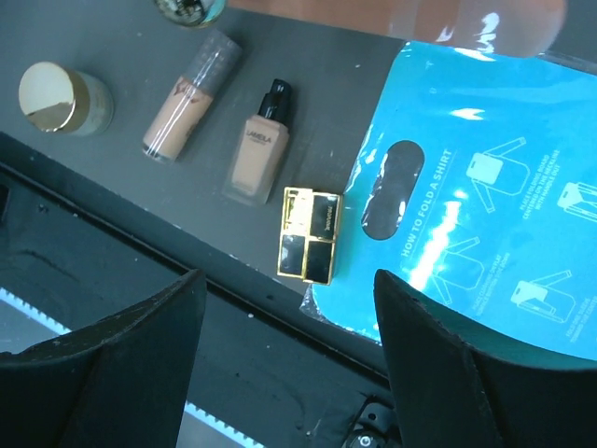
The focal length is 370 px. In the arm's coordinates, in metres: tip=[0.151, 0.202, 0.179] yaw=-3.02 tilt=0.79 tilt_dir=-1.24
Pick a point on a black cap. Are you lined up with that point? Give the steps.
Black cap: at (274, 107)
Spot straight below the gripper: (328, 233)
Offset right in the picture ≈ -0.043 m
Offset up in the picture ≈ 0.098 m
Picture right, in the arm's axes = (cos(yaw), sin(yaw)) = (cos(-3.02), sin(-3.02)) = (-0.993, -0.121)
Picture up, in the arm's axes = (-sin(yaw), cos(yaw)) = (0.121, -0.993)
Move = offset right × picture right + offset up × picture up = -0.043 × (-0.993, -0.121) + 0.098 × (0.121, -0.993) = (0.055, -0.092) m
New position = tip + move = (0.151, 0.202) + (0.055, -0.092) = (0.206, 0.110) m
Distance to move = √(0.055² + (-0.092)²) = 0.107 m
Lined up (within 0.02 m)? 0.107 ≥ 0.02, so no
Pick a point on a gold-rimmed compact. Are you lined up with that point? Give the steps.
Gold-rimmed compact: at (312, 212)
Spot straight below the gripper: (328, 233)
Offset right in the picture ≈ -0.014 m
Offset up in the picture ≈ 0.017 m
Picture right, in the arm's axes = (cos(yaw), sin(yaw)) = (cos(-3.02), sin(-3.02)) = (-0.993, -0.121)
Picture up, in the arm's axes = (-sin(yaw), cos(yaw)) = (0.121, -0.993)
Move = offset right × picture right + offset up × picture up = -0.014 × (-0.993, -0.121) + 0.017 × (0.121, -0.993) = (0.016, -0.015) m
New position = tip + move = (0.151, 0.202) + (0.016, -0.015) = (0.167, 0.187) m
Distance to move = √(0.016² + (-0.015)²) = 0.022 m
Lined up (within 0.02 m)? 0.022 ≥ 0.02, so no
